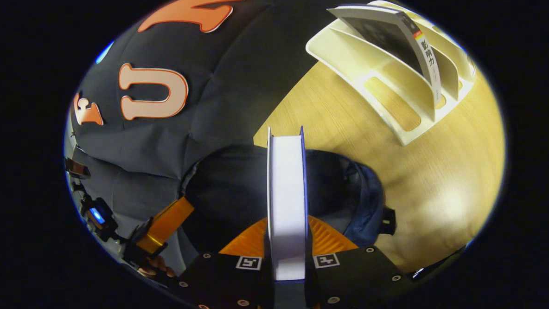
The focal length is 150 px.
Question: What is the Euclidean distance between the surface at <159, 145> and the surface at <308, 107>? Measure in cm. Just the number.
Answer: 66.8

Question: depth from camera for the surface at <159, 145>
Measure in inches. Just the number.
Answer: 21.1

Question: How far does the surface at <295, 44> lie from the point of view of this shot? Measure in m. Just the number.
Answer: 0.347

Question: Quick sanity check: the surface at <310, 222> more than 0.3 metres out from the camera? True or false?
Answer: False.

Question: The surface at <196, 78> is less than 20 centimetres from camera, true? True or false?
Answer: False.

